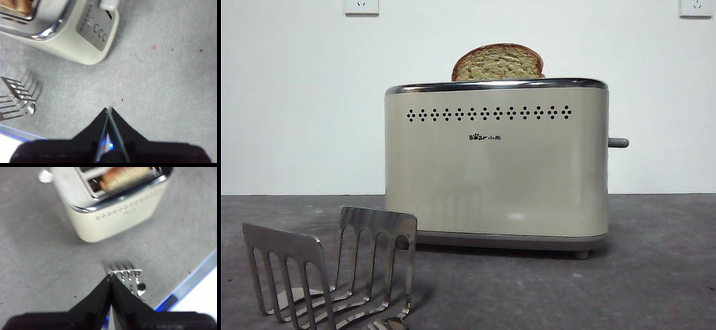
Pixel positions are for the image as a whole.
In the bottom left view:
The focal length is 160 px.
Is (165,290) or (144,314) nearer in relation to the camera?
(144,314)

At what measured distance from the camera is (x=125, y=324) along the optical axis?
0.073 m

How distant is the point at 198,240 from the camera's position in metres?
0.502

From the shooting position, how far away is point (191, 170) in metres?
0.593

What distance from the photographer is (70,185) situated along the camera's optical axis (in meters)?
0.323

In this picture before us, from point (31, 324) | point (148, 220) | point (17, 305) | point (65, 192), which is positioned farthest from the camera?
point (148, 220)

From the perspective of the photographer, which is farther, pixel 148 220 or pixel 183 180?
pixel 183 180

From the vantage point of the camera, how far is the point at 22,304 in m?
0.423

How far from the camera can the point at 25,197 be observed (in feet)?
1.744

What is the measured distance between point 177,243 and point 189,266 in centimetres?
7.5

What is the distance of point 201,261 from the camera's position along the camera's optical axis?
1.574 ft

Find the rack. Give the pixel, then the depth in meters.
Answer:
(128, 277), 0.456 meters

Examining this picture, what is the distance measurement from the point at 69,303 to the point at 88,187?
287 mm

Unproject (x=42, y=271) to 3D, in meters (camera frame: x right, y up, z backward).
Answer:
(-0.179, -0.063, -0.453)

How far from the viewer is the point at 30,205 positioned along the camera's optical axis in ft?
1.716

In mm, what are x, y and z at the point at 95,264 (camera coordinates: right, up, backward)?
(-36, -45, -465)

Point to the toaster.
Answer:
(115, 213)

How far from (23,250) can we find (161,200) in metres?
0.451

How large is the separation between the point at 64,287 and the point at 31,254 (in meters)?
0.133
